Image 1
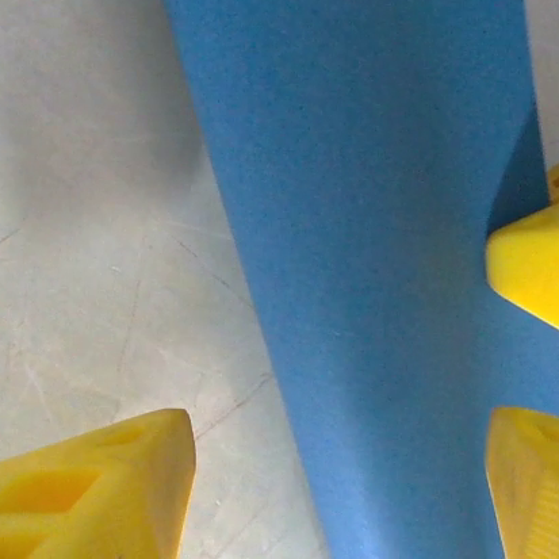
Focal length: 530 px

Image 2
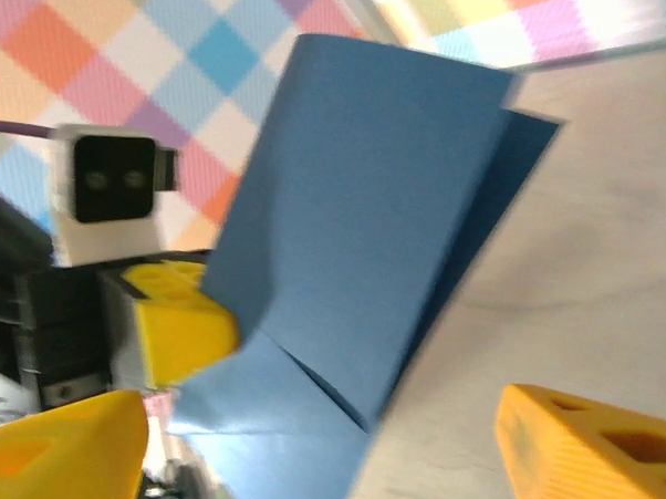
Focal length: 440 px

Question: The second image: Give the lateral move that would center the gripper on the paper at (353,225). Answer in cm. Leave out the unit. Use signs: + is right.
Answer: 1.0

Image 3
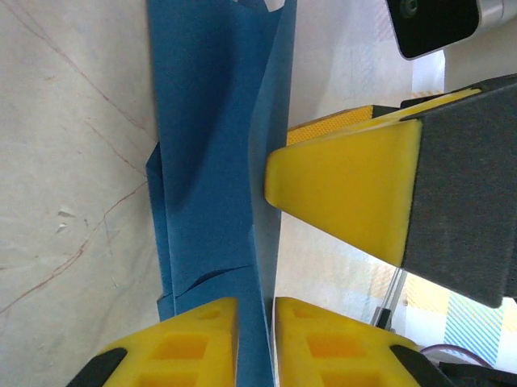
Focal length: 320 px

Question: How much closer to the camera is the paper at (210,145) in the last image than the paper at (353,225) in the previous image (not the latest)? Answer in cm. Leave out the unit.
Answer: 2.2

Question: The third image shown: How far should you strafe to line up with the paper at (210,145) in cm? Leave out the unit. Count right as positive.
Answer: -1.5

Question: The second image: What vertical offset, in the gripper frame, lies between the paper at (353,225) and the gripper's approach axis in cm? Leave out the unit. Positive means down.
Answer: -2.2

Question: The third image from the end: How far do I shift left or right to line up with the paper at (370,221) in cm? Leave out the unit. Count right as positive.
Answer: 0.6

